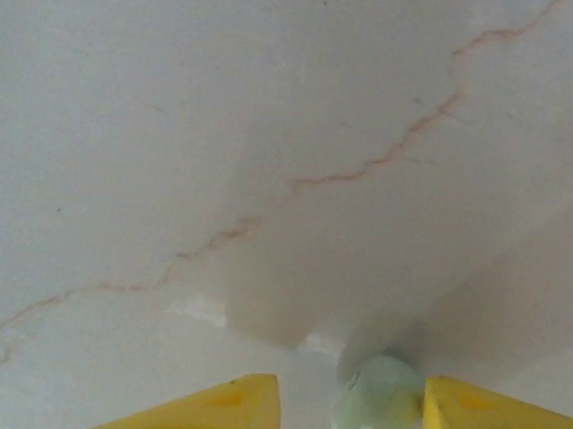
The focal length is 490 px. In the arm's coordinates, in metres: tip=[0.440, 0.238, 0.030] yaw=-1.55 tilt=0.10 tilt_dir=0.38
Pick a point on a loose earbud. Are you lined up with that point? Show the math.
Loose earbud: pixel (377, 416)
Where the gripper would land: (350, 397)
Offset right in the image ~ 0.005 m
Offset up in the image ~ 0.000 m
Image right, in the arm's axes = (cos(yaw), sin(yaw)) = (cos(-1.55), sin(-1.55)) = (0.021, -1.000)
Image up, in the arm's axes = (-sin(yaw), cos(yaw)) = (1.000, 0.021)
Move = offset right * image right + offset up * image up = 0.005 * (0.021, -1.000) + 0.000 * (1.000, 0.021) = (0.000, -0.005) m
Goal = tip + move = (0.440, 0.238) + (0.000, -0.005) = (0.440, 0.233) m
Distance to move = sqrt(0.000**2 + (-0.005)**2) = 0.005 m
Lined up (within 0.02 m)? 0.005 < 0.02, so yes
